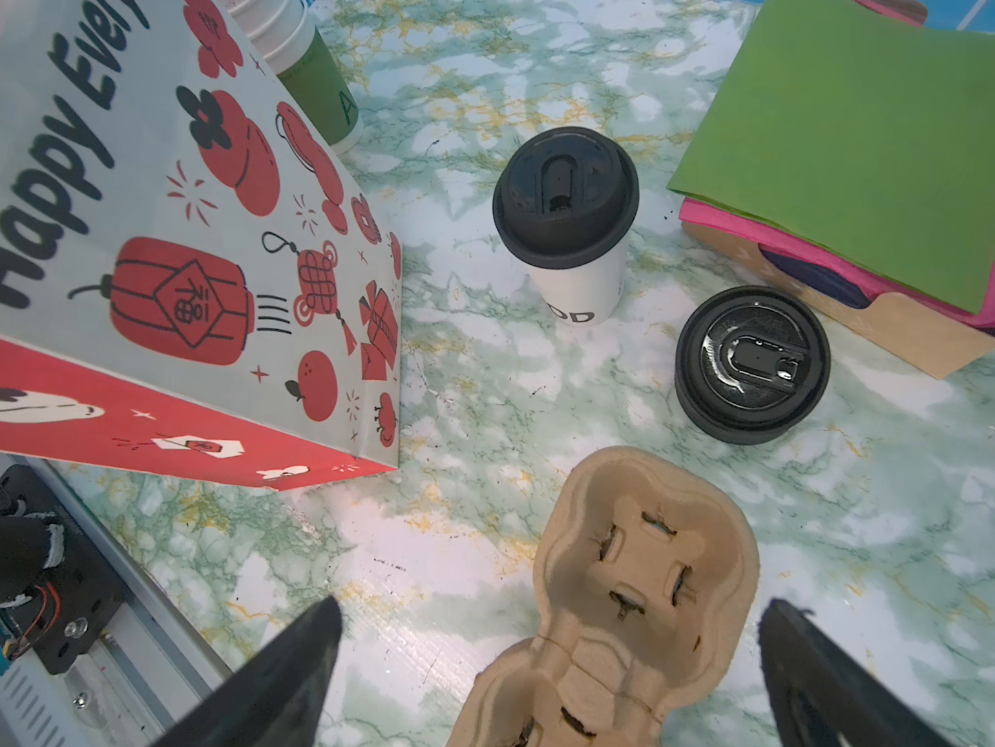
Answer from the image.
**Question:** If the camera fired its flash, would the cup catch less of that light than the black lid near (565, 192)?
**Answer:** Yes.

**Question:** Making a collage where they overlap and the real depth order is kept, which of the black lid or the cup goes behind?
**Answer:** The cup.

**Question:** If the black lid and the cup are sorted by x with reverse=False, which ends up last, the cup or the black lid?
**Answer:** The black lid.

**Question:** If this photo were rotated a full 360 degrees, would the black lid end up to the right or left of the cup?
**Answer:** Right.

